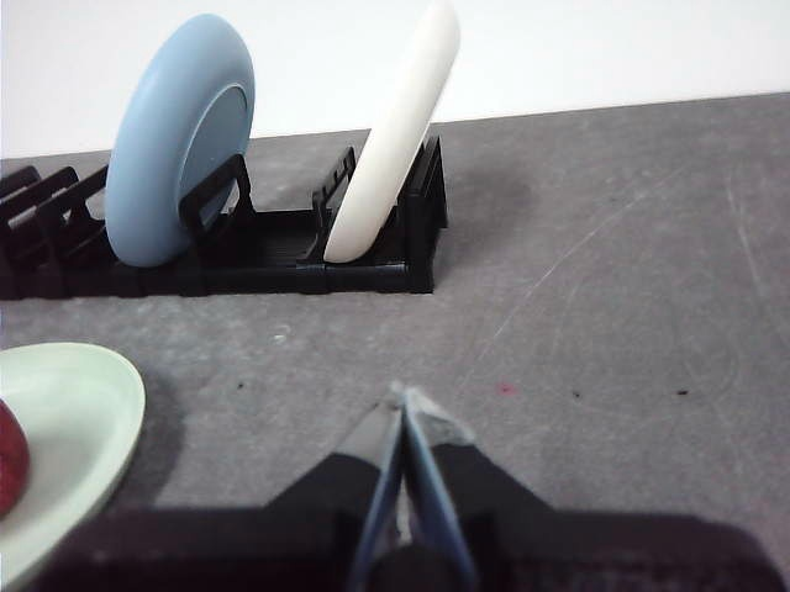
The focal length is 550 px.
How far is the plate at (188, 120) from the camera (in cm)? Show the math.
Actual size ≈ 17.4 cm
Opposite edges: (112, 248), (239, 38)
Apparent size = √((239 - 112)² + (248 - 38)²) = 245 px
Depth = focal length × actual size / apparent size = 550 × 17.4 / 245 = 39.1 cm
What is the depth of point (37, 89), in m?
0.81
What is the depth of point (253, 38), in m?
0.73
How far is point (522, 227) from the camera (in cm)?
46.6
